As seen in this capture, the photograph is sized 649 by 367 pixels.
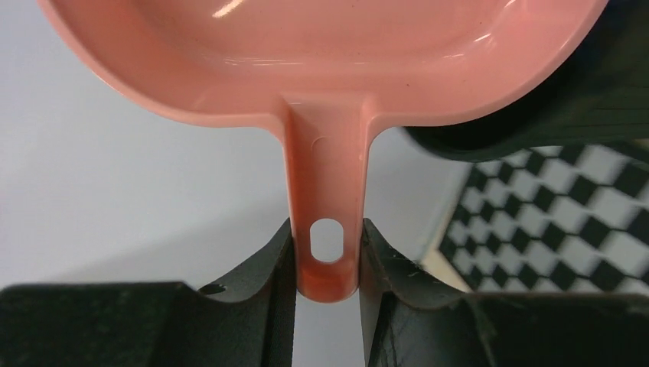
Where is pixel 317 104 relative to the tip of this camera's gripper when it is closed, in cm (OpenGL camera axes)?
(-0.4, 4.4, 4.5)

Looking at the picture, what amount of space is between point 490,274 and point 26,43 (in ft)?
2.18

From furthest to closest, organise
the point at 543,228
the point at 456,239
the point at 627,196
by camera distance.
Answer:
the point at 456,239 → the point at 543,228 → the point at 627,196

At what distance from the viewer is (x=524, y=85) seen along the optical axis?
91mm

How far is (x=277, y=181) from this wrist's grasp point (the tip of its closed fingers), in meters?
0.39

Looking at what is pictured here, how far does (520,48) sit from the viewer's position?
0.319ft

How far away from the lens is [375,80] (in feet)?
0.37

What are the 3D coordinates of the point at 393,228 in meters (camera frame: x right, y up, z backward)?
(0.132, -0.094, -0.686)

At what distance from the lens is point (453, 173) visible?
62.9 cm

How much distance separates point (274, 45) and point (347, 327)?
0.62 meters

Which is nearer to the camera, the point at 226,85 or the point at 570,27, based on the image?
the point at 570,27

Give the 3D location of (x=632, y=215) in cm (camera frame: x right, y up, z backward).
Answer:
(32.0, -3.4, -34.5)

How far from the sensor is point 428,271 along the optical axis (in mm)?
706

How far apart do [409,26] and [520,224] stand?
451 mm

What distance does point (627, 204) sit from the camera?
0.35 meters

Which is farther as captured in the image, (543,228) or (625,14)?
(543,228)

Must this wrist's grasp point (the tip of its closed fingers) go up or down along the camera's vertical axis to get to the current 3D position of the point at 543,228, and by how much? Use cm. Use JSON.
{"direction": "down", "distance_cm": 4.2}

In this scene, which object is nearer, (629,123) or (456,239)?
(629,123)

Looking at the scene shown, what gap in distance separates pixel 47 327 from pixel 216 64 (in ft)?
0.32

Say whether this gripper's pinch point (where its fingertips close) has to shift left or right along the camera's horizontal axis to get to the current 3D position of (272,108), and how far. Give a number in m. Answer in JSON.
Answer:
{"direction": "left", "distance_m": 0.017}

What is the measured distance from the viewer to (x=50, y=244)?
0.48 meters

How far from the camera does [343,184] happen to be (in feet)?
0.38

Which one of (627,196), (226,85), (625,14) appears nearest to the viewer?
(226,85)

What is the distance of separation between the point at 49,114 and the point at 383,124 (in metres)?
0.45

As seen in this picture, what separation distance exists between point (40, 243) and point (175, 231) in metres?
0.18

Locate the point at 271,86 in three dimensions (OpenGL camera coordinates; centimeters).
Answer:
(-1.9, 3.2, -10.9)

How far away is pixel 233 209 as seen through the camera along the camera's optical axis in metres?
0.54
